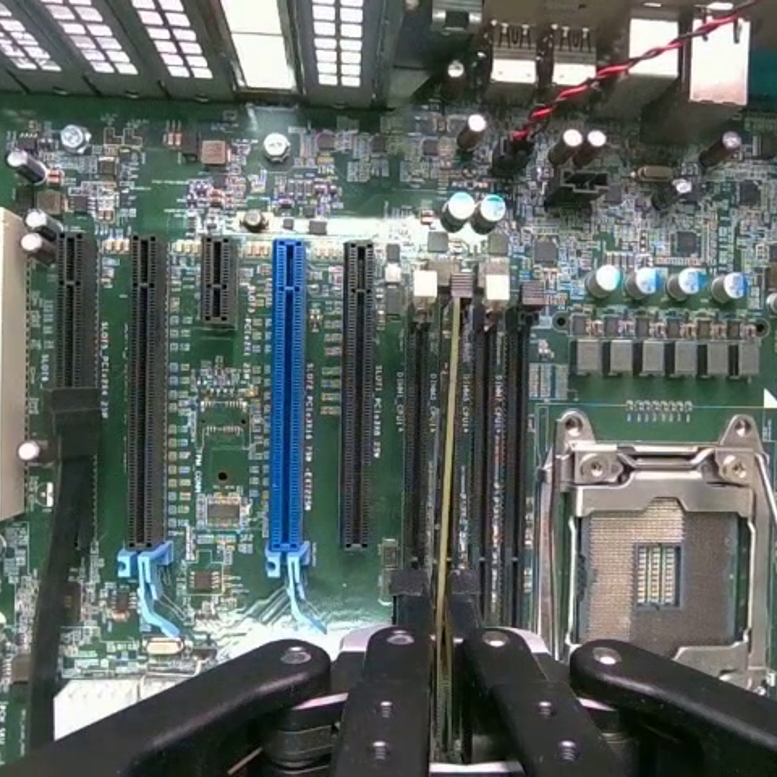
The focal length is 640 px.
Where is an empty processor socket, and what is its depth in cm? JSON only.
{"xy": [658, 559], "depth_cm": 20.1}
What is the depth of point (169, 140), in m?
0.189
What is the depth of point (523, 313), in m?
0.183
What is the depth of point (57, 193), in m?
0.186
